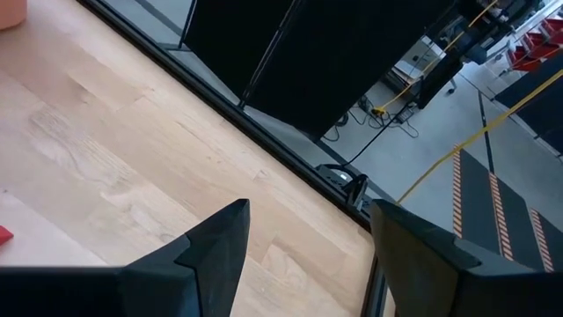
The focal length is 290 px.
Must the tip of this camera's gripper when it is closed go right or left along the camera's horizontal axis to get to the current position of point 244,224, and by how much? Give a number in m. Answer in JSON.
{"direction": "left", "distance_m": 0.024}

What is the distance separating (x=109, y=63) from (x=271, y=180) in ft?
0.941

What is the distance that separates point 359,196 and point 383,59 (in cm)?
110.7

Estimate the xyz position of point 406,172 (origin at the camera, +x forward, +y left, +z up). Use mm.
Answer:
(2236, -976, -96)

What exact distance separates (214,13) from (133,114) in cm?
135.3

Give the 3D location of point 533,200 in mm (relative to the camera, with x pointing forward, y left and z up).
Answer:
(3201, -2852, -459)

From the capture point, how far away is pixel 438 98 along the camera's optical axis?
350.1 centimetres

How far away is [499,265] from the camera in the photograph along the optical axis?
5.8 cm

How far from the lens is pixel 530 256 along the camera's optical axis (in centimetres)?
247.1

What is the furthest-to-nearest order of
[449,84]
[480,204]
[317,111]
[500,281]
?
1. [449,84]
2. [480,204]
3. [317,111]
4. [500,281]

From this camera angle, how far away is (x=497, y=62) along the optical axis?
5274 millimetres

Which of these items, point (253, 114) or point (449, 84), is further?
point (449, 84)

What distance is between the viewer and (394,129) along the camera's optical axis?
2.509 metres

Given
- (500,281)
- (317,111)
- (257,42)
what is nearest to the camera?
(500,281)

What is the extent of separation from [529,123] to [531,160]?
3.036 ft

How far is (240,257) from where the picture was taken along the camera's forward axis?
0.091 meters

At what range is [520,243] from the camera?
251.1 cm

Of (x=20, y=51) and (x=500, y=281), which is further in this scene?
(x=20, y=51)

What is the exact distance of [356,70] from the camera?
142.7cm

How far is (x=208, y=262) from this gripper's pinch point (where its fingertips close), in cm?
5.3

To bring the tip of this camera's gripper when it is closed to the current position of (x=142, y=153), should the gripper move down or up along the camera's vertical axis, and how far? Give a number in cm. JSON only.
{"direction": "up", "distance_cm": 2.7}

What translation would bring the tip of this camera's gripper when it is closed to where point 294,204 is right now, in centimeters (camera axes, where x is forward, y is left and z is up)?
(31.6, -0.6, -4.8)

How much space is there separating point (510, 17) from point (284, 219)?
270.8 centimetres

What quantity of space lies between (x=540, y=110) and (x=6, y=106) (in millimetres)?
5938

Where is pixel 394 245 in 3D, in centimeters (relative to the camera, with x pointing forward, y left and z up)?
(8.5, -3.3, -2.6)

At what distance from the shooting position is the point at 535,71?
471.7 cm

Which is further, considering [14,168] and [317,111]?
[317,111]
